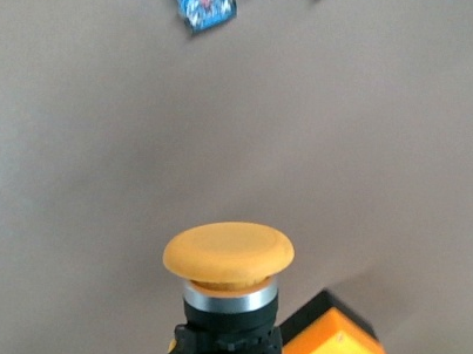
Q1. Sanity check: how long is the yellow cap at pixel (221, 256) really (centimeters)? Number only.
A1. 3.8

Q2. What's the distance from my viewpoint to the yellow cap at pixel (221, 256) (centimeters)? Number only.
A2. 13.0

